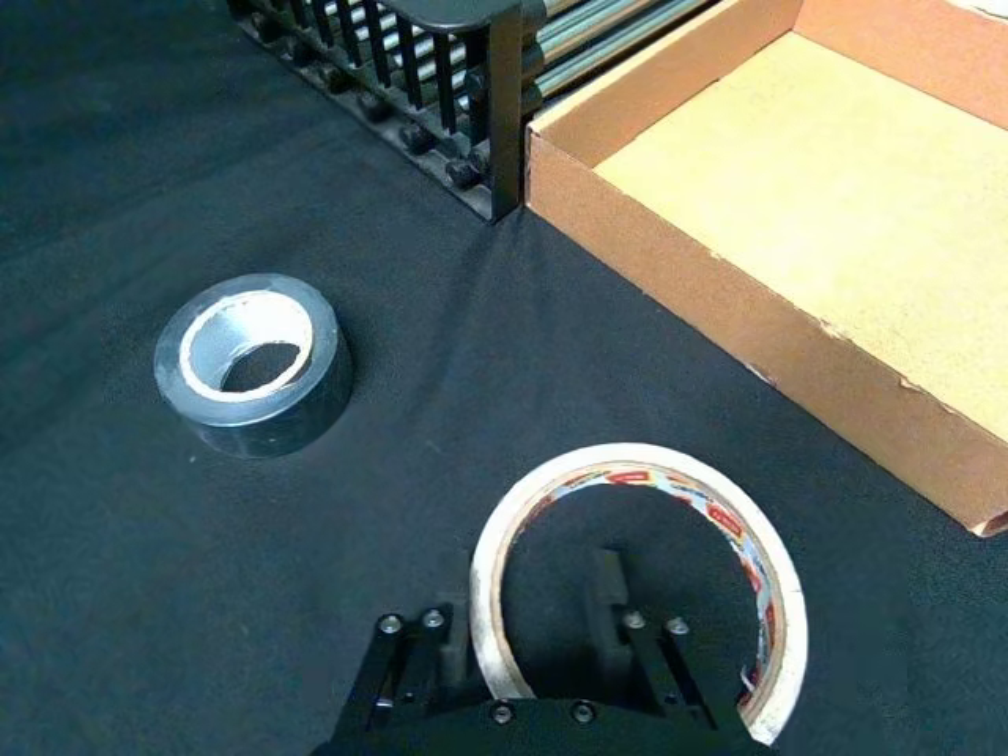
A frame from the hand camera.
the brown box or the white tape seen at column 692, row 482 in front	The white tape.
real distance the silver tape seen at column 270, row 424 to the white tape seen at column 692, row 482	12.9 cm.
the silver tape seen at column 270, row 424 measured width	5.8 cm.
